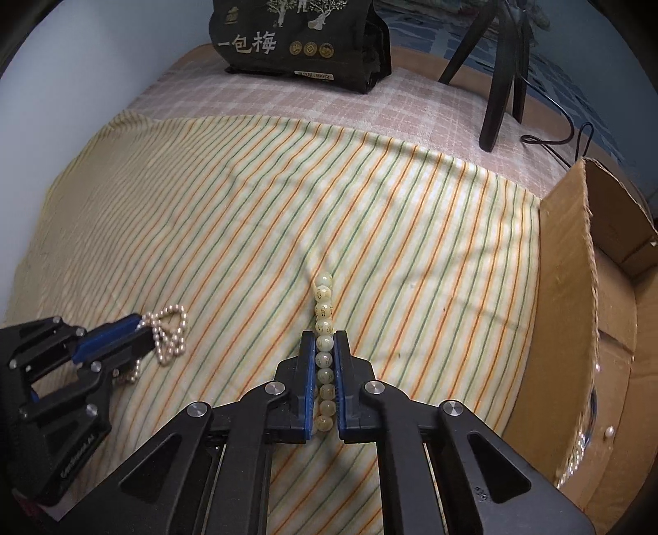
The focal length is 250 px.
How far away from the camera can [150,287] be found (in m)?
0.14

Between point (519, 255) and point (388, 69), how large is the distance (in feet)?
0.77

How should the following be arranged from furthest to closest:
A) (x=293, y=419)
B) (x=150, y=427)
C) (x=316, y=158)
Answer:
(x=316, y=158) > (x=150, y=427) > (x=293, y=419)

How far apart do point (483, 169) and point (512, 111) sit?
0.572 feet

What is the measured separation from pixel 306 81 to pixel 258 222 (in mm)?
188

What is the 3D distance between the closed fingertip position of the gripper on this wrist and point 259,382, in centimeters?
4.0

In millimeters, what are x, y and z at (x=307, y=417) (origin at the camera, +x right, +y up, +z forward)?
(-5, -45, 70)

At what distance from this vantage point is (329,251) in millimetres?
136

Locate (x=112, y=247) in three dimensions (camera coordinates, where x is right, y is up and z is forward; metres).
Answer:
(-0.174, 0.022, 0.154)

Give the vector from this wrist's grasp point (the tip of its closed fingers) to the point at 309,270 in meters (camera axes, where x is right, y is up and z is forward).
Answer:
(-0.008, 0.038, 0.004)

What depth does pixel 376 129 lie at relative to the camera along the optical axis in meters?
0.17

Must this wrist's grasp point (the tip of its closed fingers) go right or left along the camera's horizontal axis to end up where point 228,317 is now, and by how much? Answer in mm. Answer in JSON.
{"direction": "left", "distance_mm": 52}

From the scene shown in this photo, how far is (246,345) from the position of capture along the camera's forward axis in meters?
0.12

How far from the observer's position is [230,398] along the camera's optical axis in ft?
0.36

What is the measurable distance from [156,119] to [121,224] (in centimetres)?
16.8

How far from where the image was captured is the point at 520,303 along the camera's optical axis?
0.11m

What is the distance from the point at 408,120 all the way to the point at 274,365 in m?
0.21

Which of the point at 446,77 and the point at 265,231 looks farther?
the point at 446,77

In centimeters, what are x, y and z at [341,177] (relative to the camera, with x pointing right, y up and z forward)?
(1.1, 6.1, 15.4)

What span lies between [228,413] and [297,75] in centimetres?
29.9

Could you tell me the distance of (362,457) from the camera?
96 mm

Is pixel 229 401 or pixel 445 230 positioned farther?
pixel 445 230

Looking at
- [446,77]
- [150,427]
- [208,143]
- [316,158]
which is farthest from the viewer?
[446,77]

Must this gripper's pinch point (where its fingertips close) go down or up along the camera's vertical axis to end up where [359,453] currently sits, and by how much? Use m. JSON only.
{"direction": "down", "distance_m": 0.049}

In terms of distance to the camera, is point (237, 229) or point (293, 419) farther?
point (237, 229)

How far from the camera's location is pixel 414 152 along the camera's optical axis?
154 mm

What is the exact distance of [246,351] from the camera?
0.394ft
